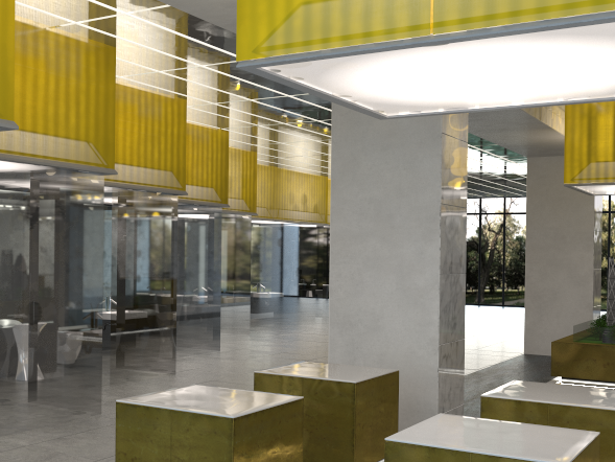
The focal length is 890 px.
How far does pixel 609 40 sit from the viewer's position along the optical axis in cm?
715

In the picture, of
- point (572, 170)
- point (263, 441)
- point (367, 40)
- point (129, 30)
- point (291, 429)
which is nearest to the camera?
point (367, 40)

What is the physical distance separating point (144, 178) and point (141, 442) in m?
9.96

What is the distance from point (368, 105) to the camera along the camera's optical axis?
9.69m

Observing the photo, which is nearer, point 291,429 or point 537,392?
point 291,429

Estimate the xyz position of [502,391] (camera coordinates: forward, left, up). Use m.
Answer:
(10.61, -2.02, -1.75)

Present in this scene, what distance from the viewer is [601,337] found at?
69.3 feet

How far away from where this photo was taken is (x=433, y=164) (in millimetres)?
13707

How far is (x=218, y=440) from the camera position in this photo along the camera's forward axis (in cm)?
809

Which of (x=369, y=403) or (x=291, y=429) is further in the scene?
(x=369, y=403)

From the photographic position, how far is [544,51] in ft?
24.4

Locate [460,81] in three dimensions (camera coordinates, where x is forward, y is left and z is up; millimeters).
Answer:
(8526, -1275, 1307)

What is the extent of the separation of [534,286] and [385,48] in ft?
68.1

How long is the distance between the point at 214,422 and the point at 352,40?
11.5 ft

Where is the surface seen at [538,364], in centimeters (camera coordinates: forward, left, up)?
(2435, -544, -332)

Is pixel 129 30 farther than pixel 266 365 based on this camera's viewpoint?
No

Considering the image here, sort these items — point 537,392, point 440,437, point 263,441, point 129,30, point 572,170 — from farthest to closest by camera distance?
point 572,170, point 129,30, point 537,392, point 263,441, point 440,437

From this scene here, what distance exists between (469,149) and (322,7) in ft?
75.7

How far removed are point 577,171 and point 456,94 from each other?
1218 centimetres

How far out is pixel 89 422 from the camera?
1313 centimetres

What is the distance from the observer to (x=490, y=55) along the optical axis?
7514 millimetres

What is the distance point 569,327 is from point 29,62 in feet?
60.4

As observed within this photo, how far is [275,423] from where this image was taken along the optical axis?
882 centimetres
